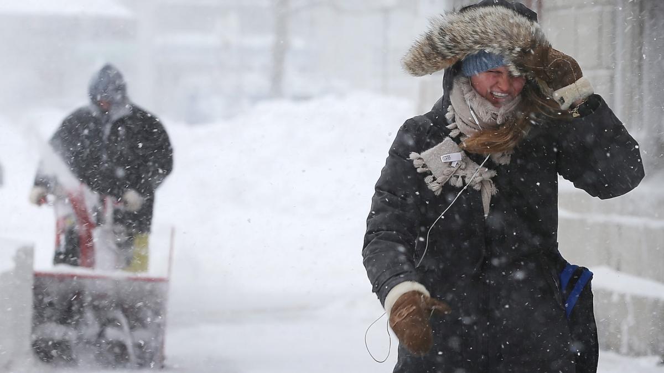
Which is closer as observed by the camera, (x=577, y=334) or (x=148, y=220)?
(x=577, y=334)

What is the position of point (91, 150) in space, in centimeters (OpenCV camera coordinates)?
(-180, -27, 1222)

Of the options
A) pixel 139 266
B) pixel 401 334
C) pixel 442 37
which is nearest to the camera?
pixel 401 334

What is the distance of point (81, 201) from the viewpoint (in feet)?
38.3

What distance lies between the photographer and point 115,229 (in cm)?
1162

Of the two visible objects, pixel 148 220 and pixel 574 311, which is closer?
pixel 574 311

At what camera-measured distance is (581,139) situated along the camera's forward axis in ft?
14.1

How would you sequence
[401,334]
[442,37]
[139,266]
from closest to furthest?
[401,334]
[442,37]
[139,266]

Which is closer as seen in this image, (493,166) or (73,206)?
(493,166)

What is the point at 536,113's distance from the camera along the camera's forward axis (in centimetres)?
444

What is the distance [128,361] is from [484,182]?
659 cm

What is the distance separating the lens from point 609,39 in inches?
450

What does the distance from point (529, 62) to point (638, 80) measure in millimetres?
6961

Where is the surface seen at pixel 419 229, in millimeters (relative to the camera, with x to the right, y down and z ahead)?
(233, 115, 4383)

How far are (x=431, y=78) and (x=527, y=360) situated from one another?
14408 millimetres

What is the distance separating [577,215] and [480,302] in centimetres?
744

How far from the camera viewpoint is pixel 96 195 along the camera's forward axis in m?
12.0

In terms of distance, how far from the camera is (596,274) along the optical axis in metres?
11.1

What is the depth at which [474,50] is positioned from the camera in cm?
450

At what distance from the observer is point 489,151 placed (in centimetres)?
432

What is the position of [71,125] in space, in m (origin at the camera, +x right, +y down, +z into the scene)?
(-1.97, -0.47, 12.41)

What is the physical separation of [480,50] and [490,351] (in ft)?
2.77

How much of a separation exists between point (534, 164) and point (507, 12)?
0.48 m
